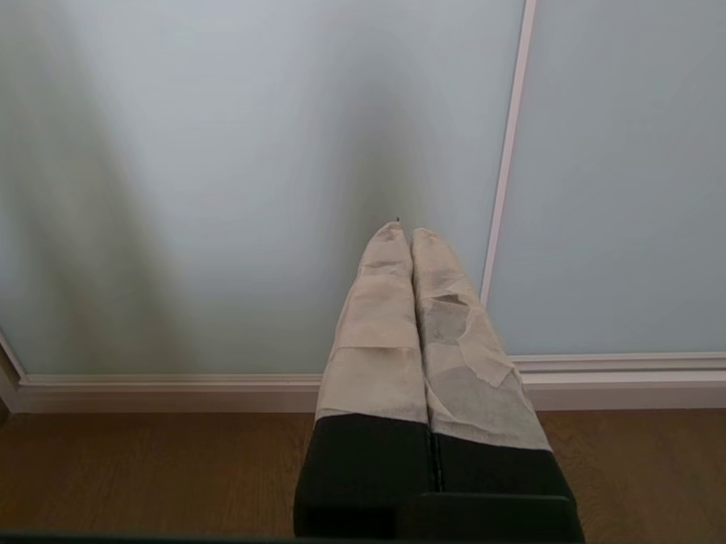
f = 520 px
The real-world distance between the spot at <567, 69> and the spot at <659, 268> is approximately 36.9 cm.
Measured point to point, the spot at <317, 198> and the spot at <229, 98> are 17.1 cm apart.
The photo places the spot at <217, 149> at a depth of 67.5 cm.
